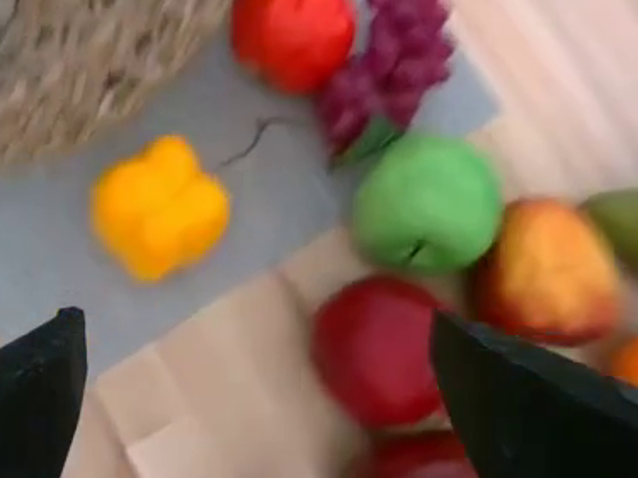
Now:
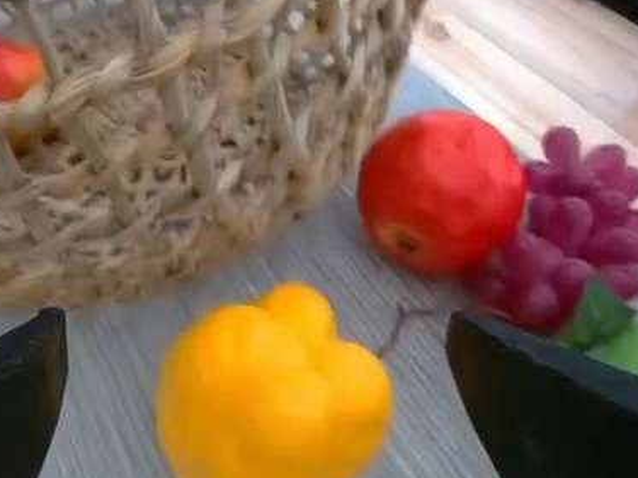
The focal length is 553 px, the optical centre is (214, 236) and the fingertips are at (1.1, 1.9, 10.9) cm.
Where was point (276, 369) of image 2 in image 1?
[153, 205]
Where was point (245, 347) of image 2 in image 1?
[134, 193]
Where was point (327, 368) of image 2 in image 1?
[185, 197]
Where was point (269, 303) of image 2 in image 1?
[149, 158]
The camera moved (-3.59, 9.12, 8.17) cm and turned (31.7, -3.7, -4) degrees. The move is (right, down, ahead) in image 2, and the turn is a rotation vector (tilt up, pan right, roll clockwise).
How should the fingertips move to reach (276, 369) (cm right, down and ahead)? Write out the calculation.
In image 1: (153, 205)
Lens distortion: small
Without the rotation = (153, 205) rotated by (-31.7, 3.7, 4) degrees = (175, 531)
Disparity in y = 531 − 369 = 162 px
Pixels from centre = 531 − 236 = 295 px
Depth = (focal length × move down − pixels from centre × move ahead) / disparity = (553 × 9.12 − 295 × 8.17) / 162 = (5043.36 − 2410.15) / 162 = 2633.21 / 162 = 16.3 cm
Right of the camera = (x − centre x) × depth / focal length = (276 − 214) × 16.3 / 553 = 1.8 cm
Down from the camera = (y − centre y) × depth / focal length = (369 − 236) × 16.3 / 553 = 3.9 cm
Offset = (right, down, depth) − fingertips = (1.8, 3.9, 16.3) − (1.1, 1.9, 10.9) = (0.7, 2.0, 5.4) cm
Is that point where the fingertips would close? no
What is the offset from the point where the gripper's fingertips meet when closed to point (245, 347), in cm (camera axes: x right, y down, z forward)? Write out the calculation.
In image 1: (134, 193)
Lens distortion: small
Without the rotation = (134, 193) rotated by (-31.7, 3.7, 4) degrees = (156, 515)
Disparity in y = 515 − 347 = 168 px
Pixels from centre = 515 − 236 = 279 px
Depth = (focal length × move down − pixels from centre × move ahead) / disparity = (553 × 9.12 − 279 × 8.17) / 168 = (5043.36 − 2279.43) / 168 = 2763.93 / 168 = 16.5 cm
Right of the camera = (x − centre x) × depth / focal length = (245 − 214) × 16.5 / 553 = 0.9 cm
Down from the camera = (y − centre y) × depth / focal length = (347 − 236) × 16.5 / 553 = 3.3 cm
Offset = (right, down, depth) − fingertips = (0.9, 3.3, 16.5) − (1.1, 1.9, 10.9) = (-0.2, 1.4, 5.6) cm
Is that point where the fingertips would close? no
